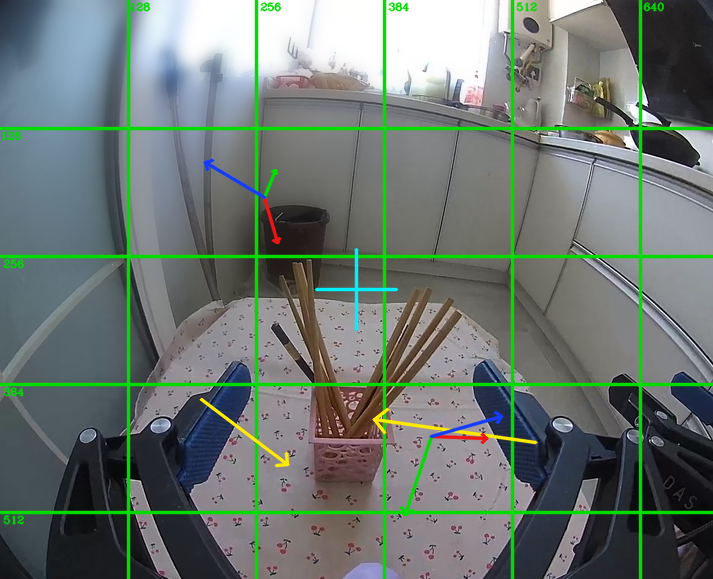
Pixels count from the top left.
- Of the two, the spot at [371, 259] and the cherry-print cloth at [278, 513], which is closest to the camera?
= cherry-print cloth at [278, 513]
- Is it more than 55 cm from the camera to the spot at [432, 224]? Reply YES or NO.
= YES
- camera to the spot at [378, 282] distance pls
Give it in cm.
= 127.0
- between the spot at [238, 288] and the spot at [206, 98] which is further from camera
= spot at [238, 288]
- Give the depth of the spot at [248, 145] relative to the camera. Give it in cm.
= 95.4
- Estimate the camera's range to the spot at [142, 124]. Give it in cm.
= 27.7
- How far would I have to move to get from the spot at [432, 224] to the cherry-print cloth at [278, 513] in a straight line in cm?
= 119.3
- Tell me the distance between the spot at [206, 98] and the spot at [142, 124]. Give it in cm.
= 42.4
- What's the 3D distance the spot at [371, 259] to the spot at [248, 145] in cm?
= 72.8
